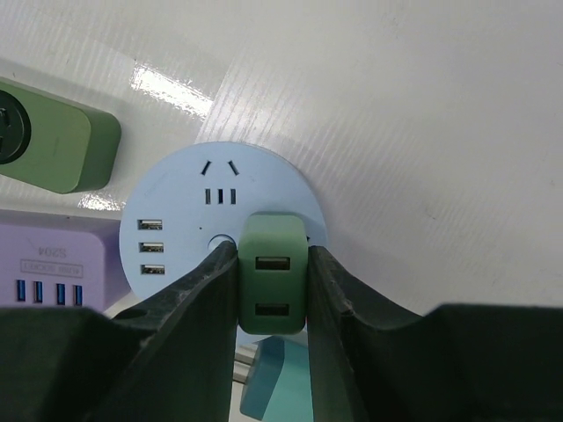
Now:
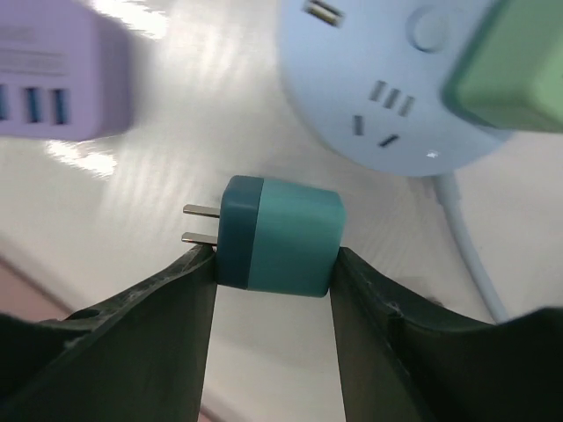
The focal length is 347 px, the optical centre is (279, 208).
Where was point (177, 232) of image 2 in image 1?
hidden
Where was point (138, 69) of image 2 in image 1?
hidden
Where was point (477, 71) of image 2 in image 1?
hidden
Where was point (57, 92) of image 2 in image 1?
[76, 287]
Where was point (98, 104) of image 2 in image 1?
[103, 294]
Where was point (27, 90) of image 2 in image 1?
[57, 285]
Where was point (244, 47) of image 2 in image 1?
hidden
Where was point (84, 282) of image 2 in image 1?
hidden
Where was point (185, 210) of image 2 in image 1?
hidden
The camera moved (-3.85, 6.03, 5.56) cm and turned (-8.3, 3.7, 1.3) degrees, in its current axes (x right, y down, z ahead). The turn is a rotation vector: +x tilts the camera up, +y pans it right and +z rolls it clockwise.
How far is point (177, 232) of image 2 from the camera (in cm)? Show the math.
Same point in image 1: hidden, so can't triangulate
Depth ~ 17.2 cm
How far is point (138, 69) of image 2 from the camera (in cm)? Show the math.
Same point in image 1: hidden, so can't triangulate
Depth ~ 15.0 cm
